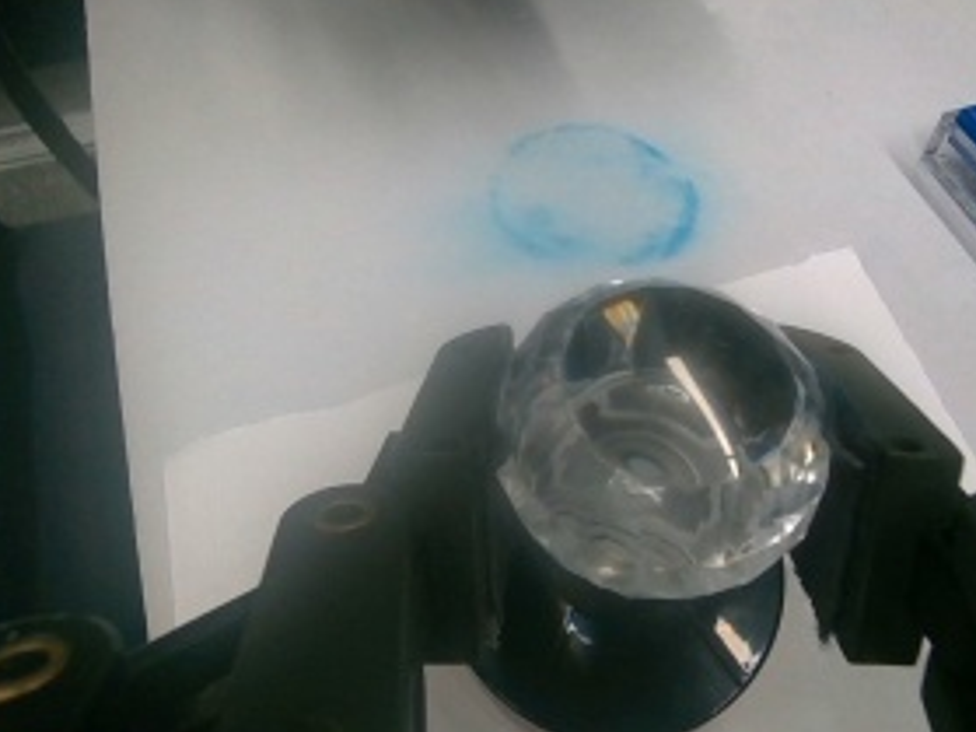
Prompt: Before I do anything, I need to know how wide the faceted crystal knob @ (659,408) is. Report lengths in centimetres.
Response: ~4 centimetres

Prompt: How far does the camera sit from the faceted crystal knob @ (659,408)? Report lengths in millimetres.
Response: ~86 millimetres

